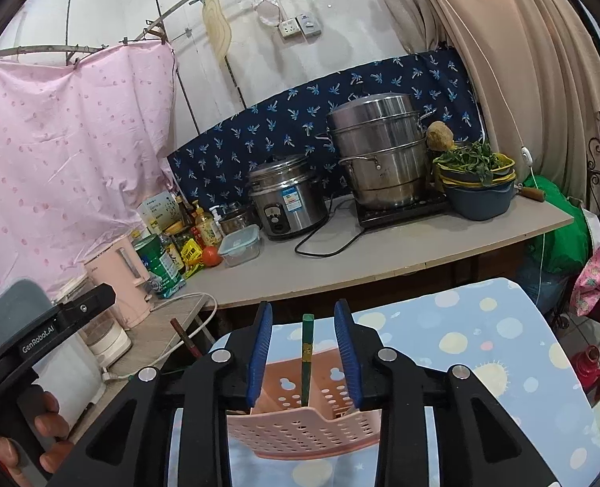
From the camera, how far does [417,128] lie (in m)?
0.583

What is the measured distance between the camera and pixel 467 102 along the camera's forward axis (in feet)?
2.233

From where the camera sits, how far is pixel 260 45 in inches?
34.81

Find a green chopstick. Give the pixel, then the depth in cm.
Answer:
(307, 351), 15.4 cm

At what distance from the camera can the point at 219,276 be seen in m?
0.779

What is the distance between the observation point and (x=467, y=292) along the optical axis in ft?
1.267

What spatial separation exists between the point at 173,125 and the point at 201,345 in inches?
43.57

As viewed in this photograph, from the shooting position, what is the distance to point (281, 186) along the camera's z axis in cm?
78.0

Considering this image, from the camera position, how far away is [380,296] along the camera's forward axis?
1.951 feet

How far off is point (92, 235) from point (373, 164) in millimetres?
943

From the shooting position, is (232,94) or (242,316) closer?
(242,316)

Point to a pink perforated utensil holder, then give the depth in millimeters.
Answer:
(301, 430), 196 millimeters

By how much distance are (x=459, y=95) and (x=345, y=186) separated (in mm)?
655

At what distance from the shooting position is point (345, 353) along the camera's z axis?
90 mm

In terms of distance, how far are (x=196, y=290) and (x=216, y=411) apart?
76.4cm

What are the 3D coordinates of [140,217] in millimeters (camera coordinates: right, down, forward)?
(-722, -122, 956)

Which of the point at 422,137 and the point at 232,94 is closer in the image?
the point at 422,137

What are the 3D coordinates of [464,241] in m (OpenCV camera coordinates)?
(0.383, -0.006, 0.487)

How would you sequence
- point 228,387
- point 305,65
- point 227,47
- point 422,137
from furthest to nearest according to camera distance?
point 305,65
point 227,47
point 422,137
point 228,387
